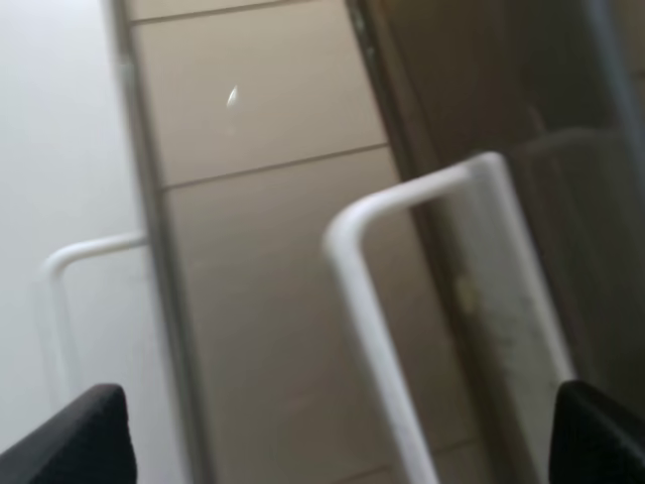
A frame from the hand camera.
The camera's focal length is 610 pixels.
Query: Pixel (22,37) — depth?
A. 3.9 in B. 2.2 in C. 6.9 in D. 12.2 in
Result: D
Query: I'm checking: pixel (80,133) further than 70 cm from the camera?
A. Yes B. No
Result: B
